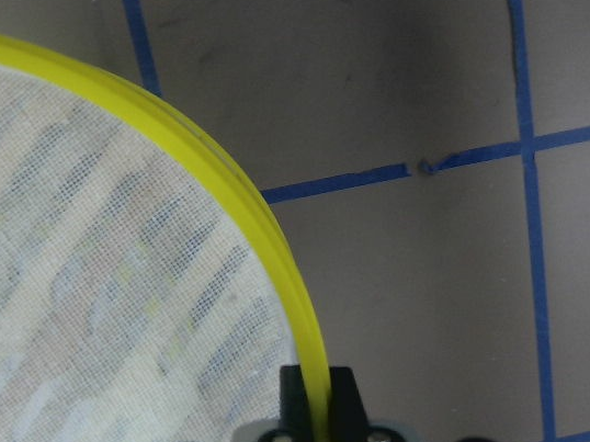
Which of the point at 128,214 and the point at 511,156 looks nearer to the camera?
the point at 128,214

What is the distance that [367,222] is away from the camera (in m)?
0.35

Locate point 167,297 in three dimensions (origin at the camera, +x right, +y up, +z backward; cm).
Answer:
(-4.1, -2.5, -16.3)

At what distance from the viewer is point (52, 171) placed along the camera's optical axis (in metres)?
0.15

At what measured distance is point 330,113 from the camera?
1.088 ft

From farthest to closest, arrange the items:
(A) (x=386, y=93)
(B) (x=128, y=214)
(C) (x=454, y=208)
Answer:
(C) (x=454, y=208), (A) (x=386, y=93), (B) (x=128, y=214)

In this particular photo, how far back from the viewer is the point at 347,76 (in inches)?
12.86

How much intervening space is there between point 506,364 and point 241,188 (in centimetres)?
32.8

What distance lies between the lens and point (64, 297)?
16.1 cm

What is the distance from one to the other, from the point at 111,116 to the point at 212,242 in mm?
48

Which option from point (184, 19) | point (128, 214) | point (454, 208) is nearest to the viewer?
point (128, 214)

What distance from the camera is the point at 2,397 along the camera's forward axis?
16.6 centimetres

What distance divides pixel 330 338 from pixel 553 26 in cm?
25.8

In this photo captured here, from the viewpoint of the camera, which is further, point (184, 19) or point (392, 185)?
point (392, 185)

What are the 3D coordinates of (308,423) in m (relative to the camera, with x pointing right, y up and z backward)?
(0.003, -0.050, -0.125)

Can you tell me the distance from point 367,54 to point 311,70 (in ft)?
0.12

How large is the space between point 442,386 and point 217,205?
297mm

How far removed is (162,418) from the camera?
168 mm

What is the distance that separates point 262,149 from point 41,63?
0.705ft

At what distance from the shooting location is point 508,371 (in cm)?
38.8

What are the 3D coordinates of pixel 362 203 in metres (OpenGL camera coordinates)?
(0.046, 0.012, -0.347)

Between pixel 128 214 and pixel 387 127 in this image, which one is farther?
pixel 387 127

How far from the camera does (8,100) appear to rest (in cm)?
14.5
